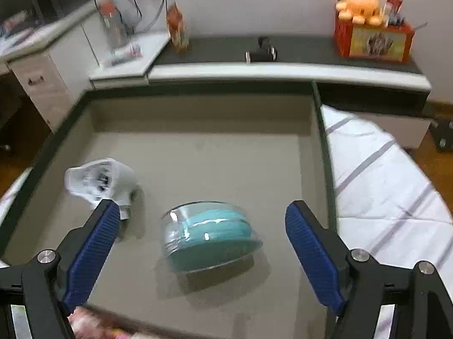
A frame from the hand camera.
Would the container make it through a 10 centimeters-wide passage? yes
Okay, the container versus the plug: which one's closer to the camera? the container
